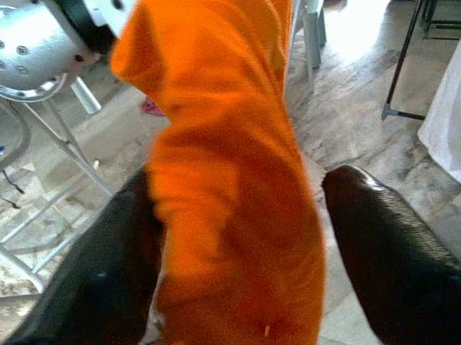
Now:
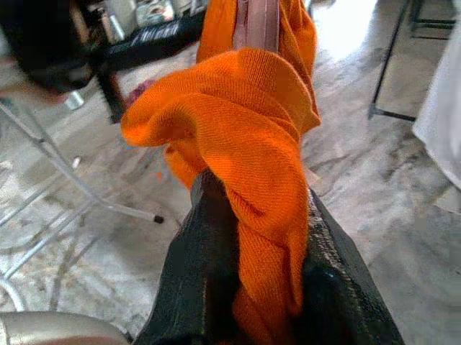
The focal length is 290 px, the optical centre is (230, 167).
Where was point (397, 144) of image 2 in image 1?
[412, 143]
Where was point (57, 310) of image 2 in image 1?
hidden
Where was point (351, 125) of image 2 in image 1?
[366, 125]
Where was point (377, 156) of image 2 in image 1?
[392, 156]
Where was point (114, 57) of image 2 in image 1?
moved
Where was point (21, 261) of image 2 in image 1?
[47, 259]
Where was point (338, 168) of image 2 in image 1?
hidden
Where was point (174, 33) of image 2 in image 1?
moved
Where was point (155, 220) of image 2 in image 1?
hidden
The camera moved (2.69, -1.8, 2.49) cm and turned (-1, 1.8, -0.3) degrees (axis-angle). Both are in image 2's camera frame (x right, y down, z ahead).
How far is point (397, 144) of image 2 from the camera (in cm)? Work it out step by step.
Same point in image 1: (412, 143)
Lens distortion: small
Corrected for the turn = (412, 143) rotated by (1, -1.8, 0.3) degrees = (400, 139)
Parallax in y = 139 - 144 = -5 px, too small to triangulate
Depth by eye ≈ 108.5 cm
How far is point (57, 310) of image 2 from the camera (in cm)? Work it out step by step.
Same point in image 1: hidden, so can't triangulate
Depth by eye ≈ 89.7 cm
